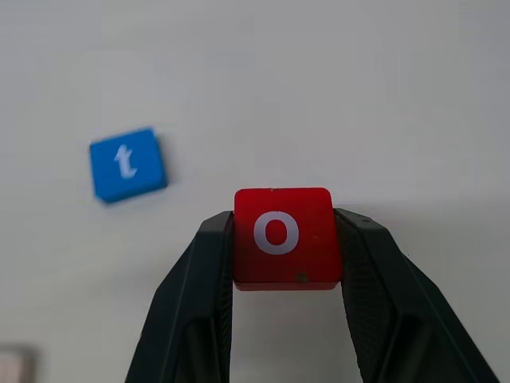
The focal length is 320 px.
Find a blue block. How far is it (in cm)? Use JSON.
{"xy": [126, 163], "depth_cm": 14.5}
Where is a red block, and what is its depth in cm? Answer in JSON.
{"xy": [285, 242], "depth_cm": 8.9}
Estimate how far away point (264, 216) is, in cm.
9.3
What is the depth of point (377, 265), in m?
0.066
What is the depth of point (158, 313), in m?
0.061
